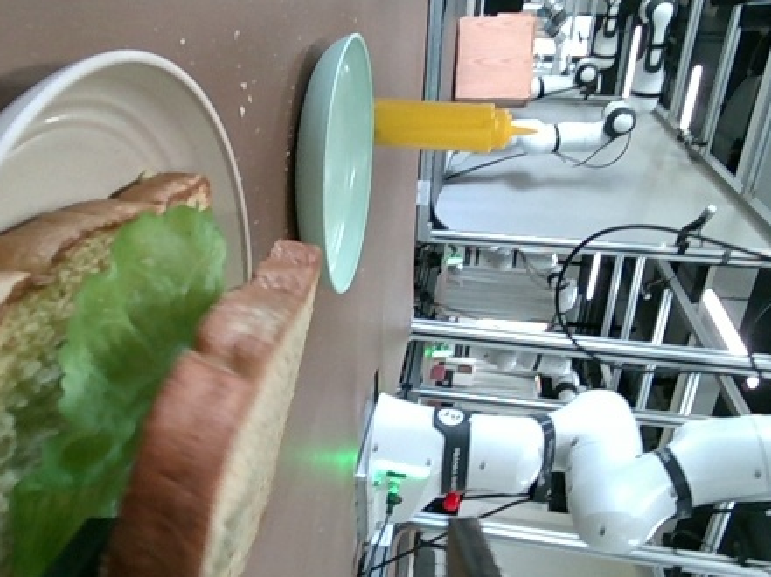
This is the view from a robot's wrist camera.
Measure the sideways offset of the plate located at 118,116 from the jaws. I need it in cm. Roughly is fine. Answer in JSON. Use signs: + is right. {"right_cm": -6}
Check the wrist cam and decide if the hand goes up or down to aim at the plate located at 118,116. Answer in JSON. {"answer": "up"}
How far ahead of your fingertips is the plate located at 118,116, counting only the way the gripper faces in cm? Roughly is fine. Answer in JSON. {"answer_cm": 6}
